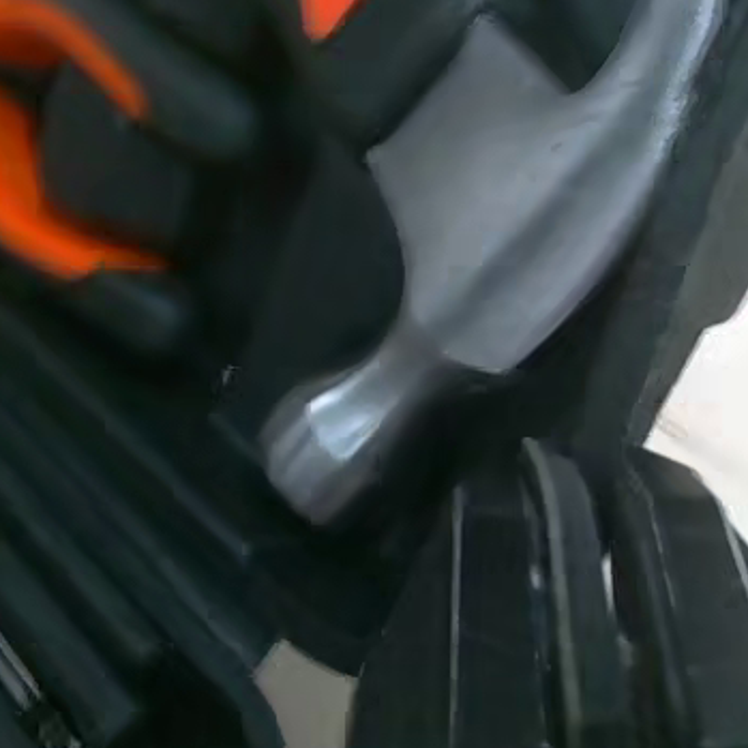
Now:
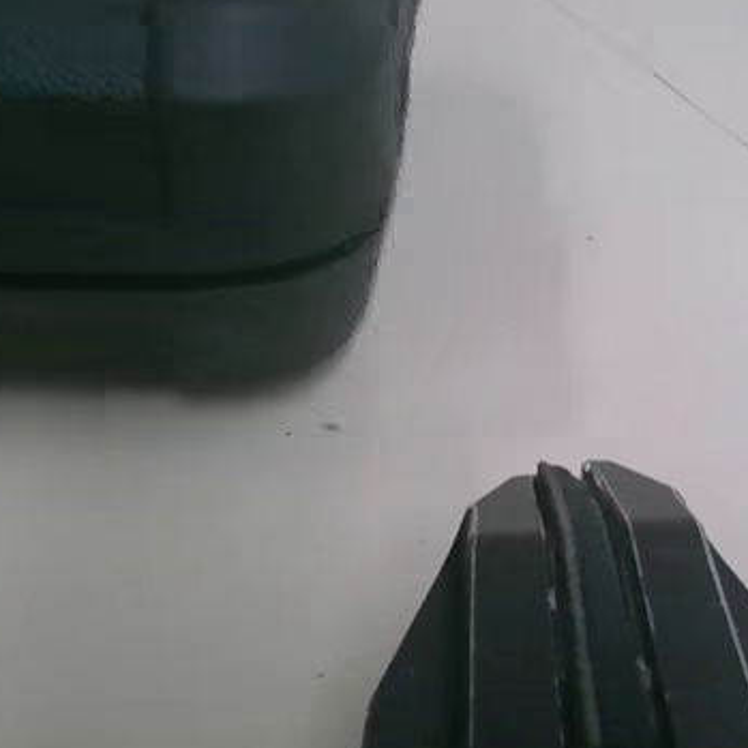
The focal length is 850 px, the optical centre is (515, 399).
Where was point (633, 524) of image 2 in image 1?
on the gripper
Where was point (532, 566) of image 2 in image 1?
on the gripper
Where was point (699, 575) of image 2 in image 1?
on the gripper
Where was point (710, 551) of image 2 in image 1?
on the gripper
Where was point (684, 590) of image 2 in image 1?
on the gripper
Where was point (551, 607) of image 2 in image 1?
on the gripper
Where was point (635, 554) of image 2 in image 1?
on the gripper
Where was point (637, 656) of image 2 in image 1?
on the gripper
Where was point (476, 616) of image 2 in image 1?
on the gripper
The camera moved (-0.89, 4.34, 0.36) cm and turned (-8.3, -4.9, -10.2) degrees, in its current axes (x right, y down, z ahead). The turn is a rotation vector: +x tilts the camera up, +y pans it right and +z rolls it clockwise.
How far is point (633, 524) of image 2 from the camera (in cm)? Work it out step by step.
Same point in image 1: it moves with the camera, so can't triangulate
Depth by eye ≈ 7.2 cm
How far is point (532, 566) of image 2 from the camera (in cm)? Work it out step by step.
Same point in image 1: it moves with the camera, so can't triangulate
Depth by eye ≈ 7.0 cm
